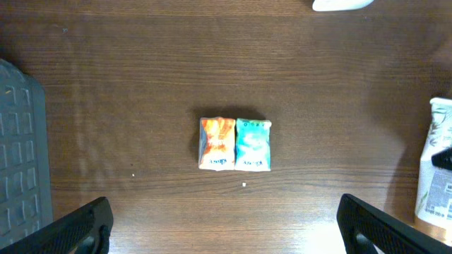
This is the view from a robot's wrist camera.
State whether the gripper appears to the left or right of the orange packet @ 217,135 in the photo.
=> right
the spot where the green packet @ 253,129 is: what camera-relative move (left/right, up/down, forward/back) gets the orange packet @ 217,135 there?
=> 5.1 centimeters to the right, 0.8 centimeters up, 0.2 centimeters back
